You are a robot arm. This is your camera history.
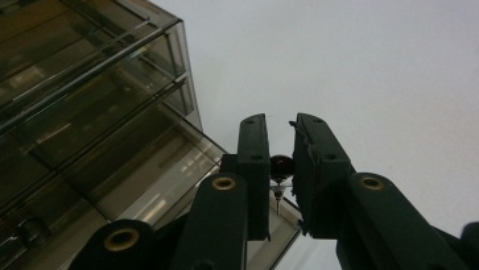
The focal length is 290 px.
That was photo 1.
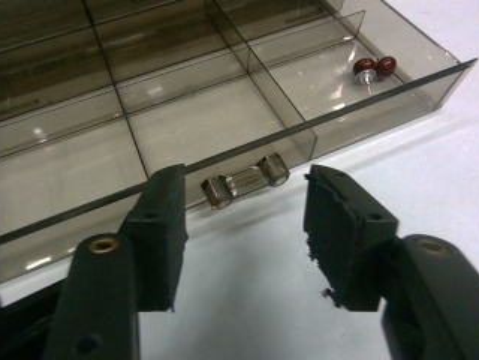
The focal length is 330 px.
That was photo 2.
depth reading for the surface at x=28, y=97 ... 17.6 centimetres.
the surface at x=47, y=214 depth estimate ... 14.3 centimetres.
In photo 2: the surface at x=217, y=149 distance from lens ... 16.2 centimetres.
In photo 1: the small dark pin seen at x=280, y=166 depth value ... 9.4 centimetres.
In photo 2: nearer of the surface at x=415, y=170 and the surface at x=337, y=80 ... The surface at x=415, y=170.
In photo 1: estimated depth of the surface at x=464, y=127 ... 22.8 centimetres.
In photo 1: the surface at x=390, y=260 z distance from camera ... 5.0 centimetres.
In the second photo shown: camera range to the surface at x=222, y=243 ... 13.7 centimetres.
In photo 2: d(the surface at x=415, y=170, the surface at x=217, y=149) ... 9.3 centimetres.
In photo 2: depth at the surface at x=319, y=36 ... 20.1 centimetres.
